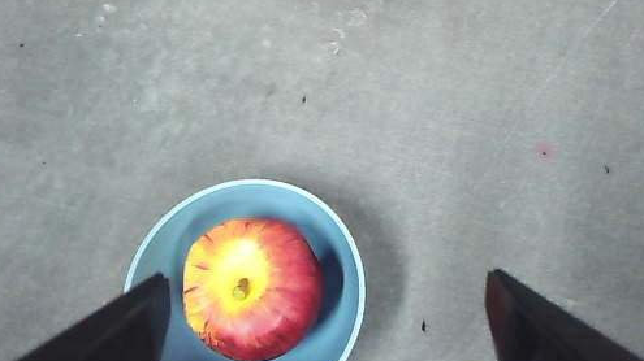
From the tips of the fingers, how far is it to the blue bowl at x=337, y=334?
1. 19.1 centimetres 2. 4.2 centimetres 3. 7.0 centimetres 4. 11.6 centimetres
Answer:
1
